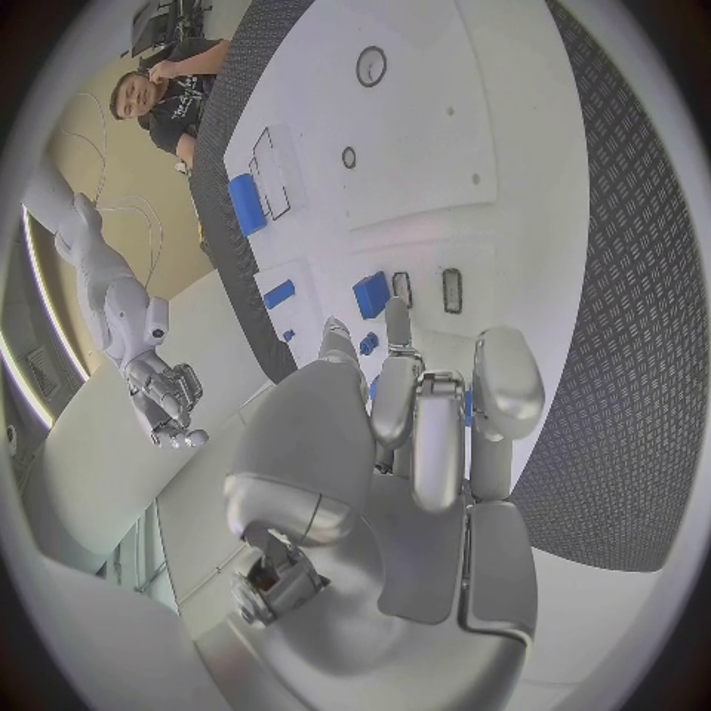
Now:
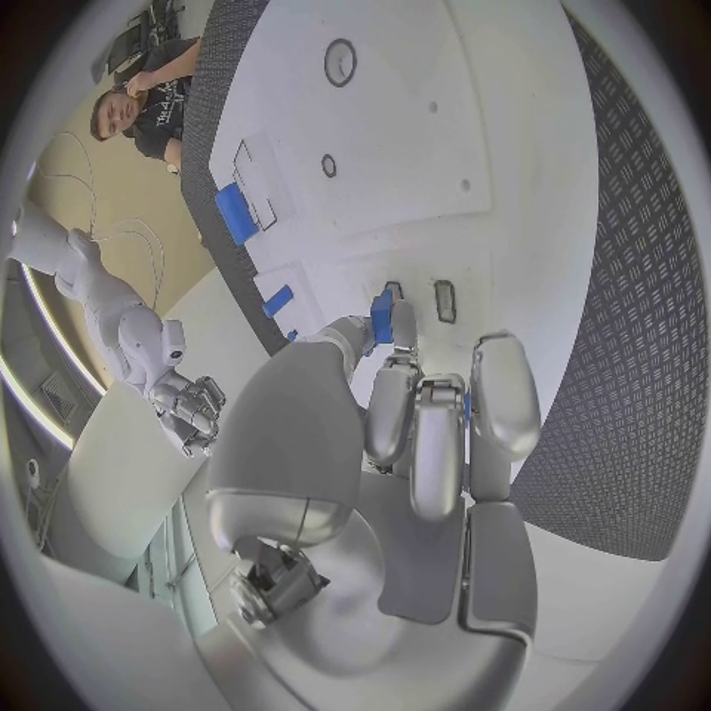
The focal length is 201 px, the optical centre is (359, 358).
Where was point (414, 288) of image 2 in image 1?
[421, 278]
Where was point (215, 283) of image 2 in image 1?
[211, 284]
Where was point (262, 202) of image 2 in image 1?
[277, 190]
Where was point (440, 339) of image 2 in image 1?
[445, 331]
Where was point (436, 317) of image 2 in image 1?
[442, 308]
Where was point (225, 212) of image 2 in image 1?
[237, 199]
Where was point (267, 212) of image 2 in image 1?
[280, 200]
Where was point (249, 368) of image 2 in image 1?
[237, 377]
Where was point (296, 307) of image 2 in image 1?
[296, 303]
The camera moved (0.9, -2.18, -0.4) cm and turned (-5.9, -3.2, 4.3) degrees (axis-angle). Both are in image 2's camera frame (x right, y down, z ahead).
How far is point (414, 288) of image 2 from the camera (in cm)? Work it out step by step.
Same point in image 1: (421, 278)
Lens distortion: too large to triangulate
Estimated depth ~ 12.2 cm
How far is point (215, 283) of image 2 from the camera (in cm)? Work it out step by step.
Same point in image 1: (211, 284)
Lens distortion: too large to triangulate
Estimated depth ~ 115.8 cm
